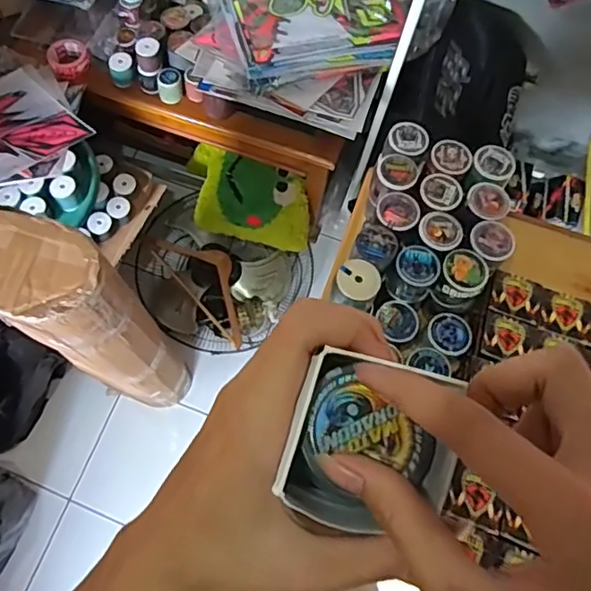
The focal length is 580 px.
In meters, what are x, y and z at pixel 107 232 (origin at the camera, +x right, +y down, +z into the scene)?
(-0.457, -0.155, 1.363)

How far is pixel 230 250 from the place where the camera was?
5.641 feet

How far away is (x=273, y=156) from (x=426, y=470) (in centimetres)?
121.1

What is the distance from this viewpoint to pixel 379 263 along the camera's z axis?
73.9 cm

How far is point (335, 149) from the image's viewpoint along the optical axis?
1.35 meters

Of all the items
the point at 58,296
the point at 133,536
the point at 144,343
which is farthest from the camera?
the point at 144,343

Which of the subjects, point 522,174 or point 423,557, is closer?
point 423,557

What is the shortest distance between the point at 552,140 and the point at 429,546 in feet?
6.10

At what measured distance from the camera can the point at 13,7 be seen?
4.474ft

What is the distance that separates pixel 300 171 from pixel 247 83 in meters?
0.29

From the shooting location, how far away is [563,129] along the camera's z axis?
179.0cm

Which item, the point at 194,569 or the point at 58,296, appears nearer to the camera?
the point at 194,569

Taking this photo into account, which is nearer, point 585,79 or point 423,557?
point 423,557

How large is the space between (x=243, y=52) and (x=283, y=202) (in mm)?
416

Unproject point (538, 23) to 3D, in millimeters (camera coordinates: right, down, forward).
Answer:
(642, -722, 1505)

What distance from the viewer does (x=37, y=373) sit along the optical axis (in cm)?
134.2

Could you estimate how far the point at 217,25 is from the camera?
48.87 inches

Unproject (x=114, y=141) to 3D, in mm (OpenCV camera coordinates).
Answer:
(-578, -491, 1749)

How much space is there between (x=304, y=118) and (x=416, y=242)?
1.826 ft

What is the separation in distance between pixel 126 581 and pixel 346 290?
49.9cm

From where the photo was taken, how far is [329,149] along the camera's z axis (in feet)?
4.45

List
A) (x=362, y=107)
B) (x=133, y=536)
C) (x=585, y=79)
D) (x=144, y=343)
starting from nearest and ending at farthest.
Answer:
1. (x=133, y=536)
2. (x=144, y=343)
3. (x=362, y=107)
4. (x=585, y=79)

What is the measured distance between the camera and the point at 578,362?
8.58 inches
